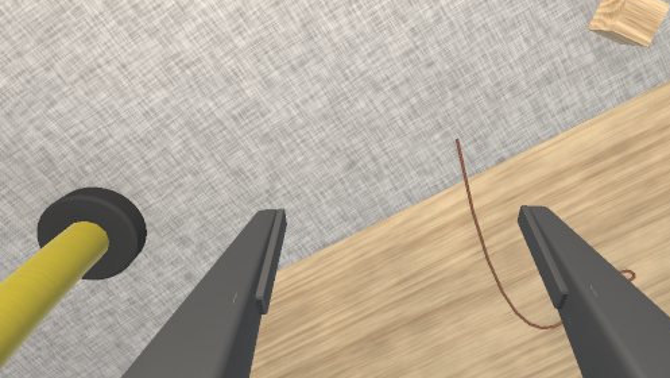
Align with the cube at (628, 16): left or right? Right.
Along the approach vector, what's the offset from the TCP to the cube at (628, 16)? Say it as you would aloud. Twenty-six centimetres.
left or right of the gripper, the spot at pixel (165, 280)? Left.
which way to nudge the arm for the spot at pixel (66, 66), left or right Left.
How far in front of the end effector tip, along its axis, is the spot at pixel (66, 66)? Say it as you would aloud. Twenty-six centimetres.
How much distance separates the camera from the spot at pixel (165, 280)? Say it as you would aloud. Forty-three centimetres.
